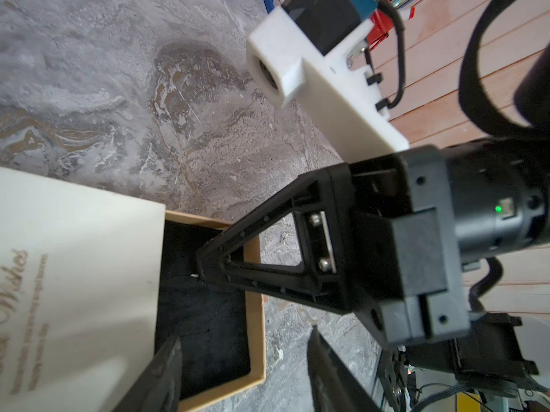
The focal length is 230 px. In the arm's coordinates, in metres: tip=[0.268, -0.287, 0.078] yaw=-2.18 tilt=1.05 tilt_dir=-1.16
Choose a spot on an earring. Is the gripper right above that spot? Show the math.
Earring: pixel (194, 275)
Where the gripper would land: (173, 329)
Error right in the image ≈ -0.001 m
Error up in the image ≈ 0.027 m
Image right, in the arm's axes = (cos(yaw), sin(yaw)) = (cos(-2.18), sin(-2.18)) = (-0.572, -0.820)
Image up, in the arm's axes = (-sin(yaw), cos(yaw)) = (0.820, -0.572)
Move = error right · image right + error up · image up = -0.001 · (-0.572, -0.820) + 0.027 · (0.820, -0.572) = (0.023, -0.015) m
Target = tip + move = (0.268, -0.287) + (0.023, -0.015) = (0.291, -0.302) m
Distance to move = √(0.023² + (-0.015)²) = 0.027 m
Lined up (within 0.02 m)? 0.027 ≥ 0.02, so no
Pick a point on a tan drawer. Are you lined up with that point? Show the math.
Tan drawer: pixel (254, 321)
Where the gripper would land: (173, 329)
Error right in the image ≈ 0.042 m
Error up in the image ≈ 0.004 m
Image right, in the arm's axes = (cos(yaw), sin(yaw)) = (cos(-2.18), sin(-2.18)) = (-0.572, -0.820)
Image up, in the arm's axes = (-sin(yaw), cos(yaw)) = (0.820, -0.572)
Move = error right · image right + error up · image up = 0.042 · (-0.572, -0.820) + 0.004 · (0.820, -0.572) = (-0.021, -0.037) m
Target = tip + move = (0.268, -0.287) + (-0.021, -0.037) = (0.247, -0.324) m
Distance to move = √((-0.021)² + (-0.037)²) = 0.043 m
Lined up (within 0.02 m)? 0.043 ≥ 0.02, so no
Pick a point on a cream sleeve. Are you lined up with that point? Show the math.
Cream sleeve: pixel (46, 267)
Where the gripper would land: (173, 329)
Error right in the image ≈ -0.068 m
Error up in the image ≈ 0.024 m
Image right, in the arm's axes = (cos(yaw), sin(yaw)) = (cos(-2.18), sin(-2.18)) = (-0.572, -0.820)
Image up, in the arm's axes = (-sin(yaw), cos(yaw)) = (0.820, -0.572)
Move = error right · image right + error up · image up = -0.068 · (-0.572, -0.820) + 0.024 · (0.820, -0.572) = (0.059, 0.042) m
Target = tip + move = (0.268, -0.287) + (0.059, 0.042) = (0.327, -0.245) m
Distance to move = √(0.059² + 0.042²) = 0.072 m
Lined up (within 0.02 m)? 0.072 ≥ 0.02, so no
